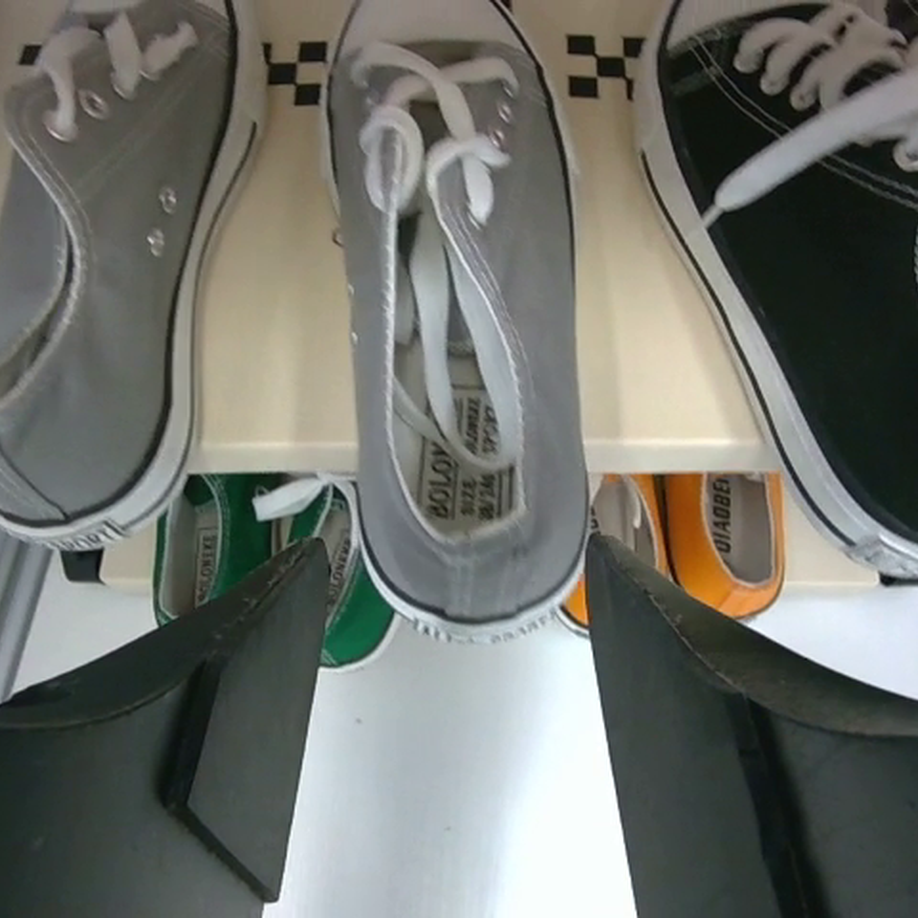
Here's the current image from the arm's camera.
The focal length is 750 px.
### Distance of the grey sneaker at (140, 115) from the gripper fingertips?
18.0 centimetres

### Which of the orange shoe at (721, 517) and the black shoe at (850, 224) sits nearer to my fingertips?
The black shoe

